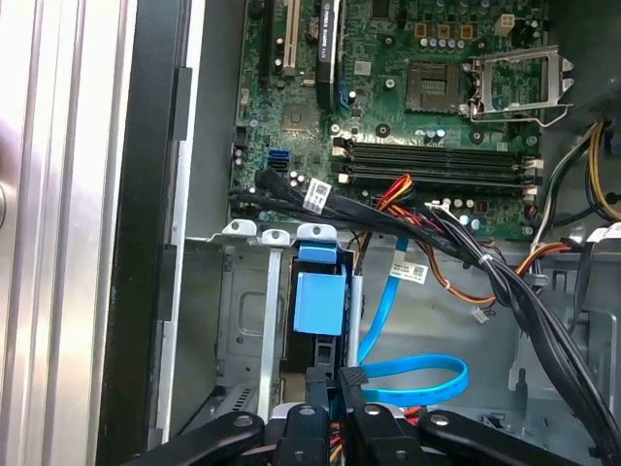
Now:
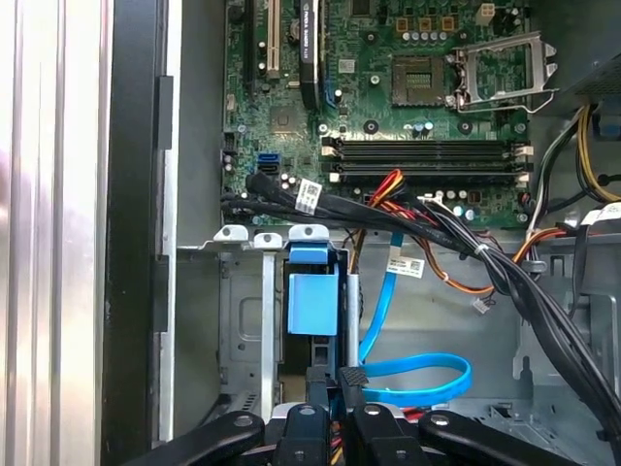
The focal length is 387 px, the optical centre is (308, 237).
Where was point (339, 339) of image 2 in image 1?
[340, 339]
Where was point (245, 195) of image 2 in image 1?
[253, 190]
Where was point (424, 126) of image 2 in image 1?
[436, 133]
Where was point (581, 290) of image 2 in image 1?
[582, 307]
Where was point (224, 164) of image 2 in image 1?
[234, 158]
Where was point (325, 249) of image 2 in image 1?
[334, 250]
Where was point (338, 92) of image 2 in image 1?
[352, 94]
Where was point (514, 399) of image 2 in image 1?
[507, 411]
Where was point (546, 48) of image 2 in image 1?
[563, 62]
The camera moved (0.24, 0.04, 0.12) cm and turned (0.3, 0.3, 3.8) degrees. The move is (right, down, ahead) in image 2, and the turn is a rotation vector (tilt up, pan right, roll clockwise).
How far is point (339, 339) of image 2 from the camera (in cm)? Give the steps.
Match in image 1: (340, 339)
Lens distortion: small
Without the rotation = (340, 339) rotated by (-0.3, -0.3, -3.8) degrees = (345, 339)
Shift in x = 345 - 339 = 6 px, too small to triangulate
Depth by eye ≈ 17.3 cm
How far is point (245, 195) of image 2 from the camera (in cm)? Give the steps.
Match in image 1: (253, 190)
Lens distortion: small
Without the rotation = (253, 190) rotated by (-0.3, -0.3, -3.8) degrees = (248, 196)
Shift in x = 248 - 245 = 3 px, too small to triangulate
Depth by eye ≈ 30.3 cm
